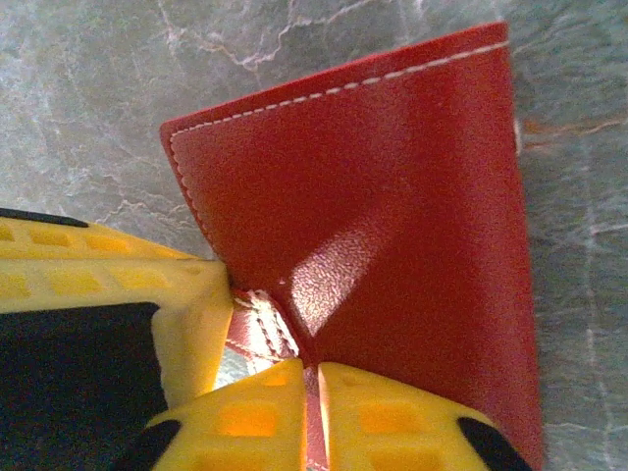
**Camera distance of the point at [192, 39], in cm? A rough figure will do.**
9 cm

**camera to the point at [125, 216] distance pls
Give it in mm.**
138 mm

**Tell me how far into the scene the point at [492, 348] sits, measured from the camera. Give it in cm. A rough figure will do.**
7 cm

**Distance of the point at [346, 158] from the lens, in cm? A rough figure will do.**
7 cm

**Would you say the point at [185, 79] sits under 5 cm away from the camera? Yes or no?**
no

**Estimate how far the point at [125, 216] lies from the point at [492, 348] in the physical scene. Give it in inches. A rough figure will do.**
5 in

